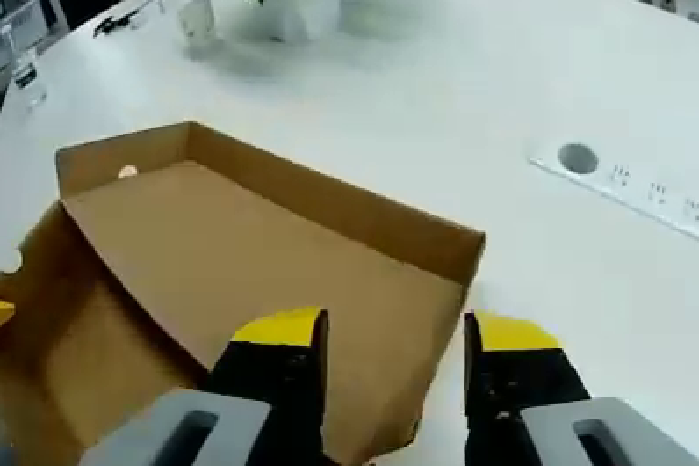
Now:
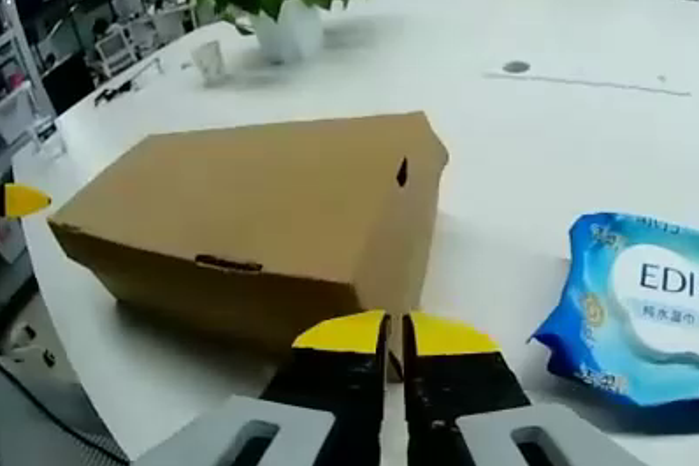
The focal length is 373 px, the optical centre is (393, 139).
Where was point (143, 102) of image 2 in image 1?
[129, 54]
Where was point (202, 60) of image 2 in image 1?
[187, 21]
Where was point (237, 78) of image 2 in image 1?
[226, 50]
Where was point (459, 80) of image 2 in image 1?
[491, 157]
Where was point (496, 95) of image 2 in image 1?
[535, 213]
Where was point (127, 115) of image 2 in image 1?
[109, 68]
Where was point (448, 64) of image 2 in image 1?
[485, 115]
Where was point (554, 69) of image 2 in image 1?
[623, 178]
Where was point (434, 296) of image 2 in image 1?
out of view
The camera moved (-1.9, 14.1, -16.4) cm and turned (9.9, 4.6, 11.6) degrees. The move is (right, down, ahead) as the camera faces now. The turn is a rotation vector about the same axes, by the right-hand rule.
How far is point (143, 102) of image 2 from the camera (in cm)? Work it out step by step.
In image 1: (129, 54)
Lens distortion: too large to triangulate
Depth ≈ 78.6 cm
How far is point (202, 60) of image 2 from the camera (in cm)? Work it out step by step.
In image 1: (187, 21)
Lens distortion: too large to triangulate
Depth ≈ 71.5 cm
